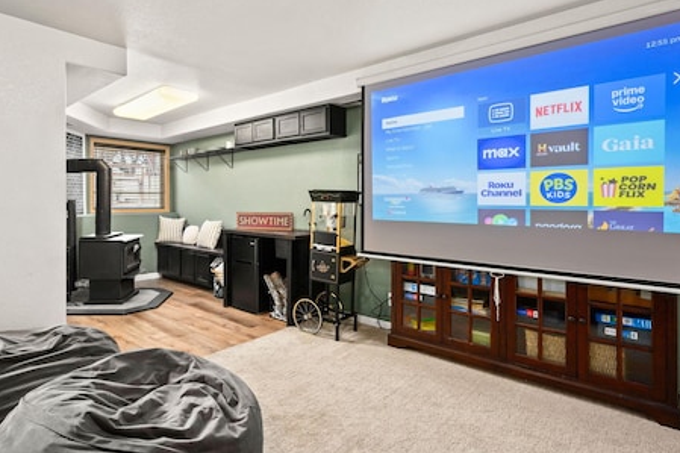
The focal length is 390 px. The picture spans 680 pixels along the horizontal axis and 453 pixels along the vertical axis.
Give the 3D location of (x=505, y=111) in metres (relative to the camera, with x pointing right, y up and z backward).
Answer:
(1.14, 0.83, -2.93)

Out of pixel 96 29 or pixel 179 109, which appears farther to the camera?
pixel 179 109

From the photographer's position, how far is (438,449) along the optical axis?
7.21 feet

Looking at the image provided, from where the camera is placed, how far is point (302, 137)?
14.0 ft

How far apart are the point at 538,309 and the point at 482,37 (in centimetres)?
205

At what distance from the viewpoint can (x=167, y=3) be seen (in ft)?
7.48

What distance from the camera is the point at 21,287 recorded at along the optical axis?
2.39m

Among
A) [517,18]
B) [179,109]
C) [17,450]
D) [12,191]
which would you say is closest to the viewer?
[17,450]

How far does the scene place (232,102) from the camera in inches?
186

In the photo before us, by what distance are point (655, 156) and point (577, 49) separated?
0.81 meters

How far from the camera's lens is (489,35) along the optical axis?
10.00 feet

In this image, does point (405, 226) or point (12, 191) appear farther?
point (405, 226)

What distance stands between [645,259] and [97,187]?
491 centimetres

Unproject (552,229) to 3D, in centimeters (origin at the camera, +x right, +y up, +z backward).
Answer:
(138, -1, -283)

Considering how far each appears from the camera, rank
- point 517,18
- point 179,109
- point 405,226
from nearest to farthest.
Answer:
point 517,18
point 405,226
point 179,109

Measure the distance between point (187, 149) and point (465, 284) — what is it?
5068 millimetres

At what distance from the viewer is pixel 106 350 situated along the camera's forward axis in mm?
1953

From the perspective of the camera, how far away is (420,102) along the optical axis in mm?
3278

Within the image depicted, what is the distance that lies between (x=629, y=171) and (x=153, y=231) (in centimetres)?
617

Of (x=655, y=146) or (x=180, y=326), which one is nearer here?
(x=655, y=146)

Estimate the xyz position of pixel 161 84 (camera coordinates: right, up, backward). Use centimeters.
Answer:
(-192, 152, -382)

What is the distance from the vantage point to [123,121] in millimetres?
5376

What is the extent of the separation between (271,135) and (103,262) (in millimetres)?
2588
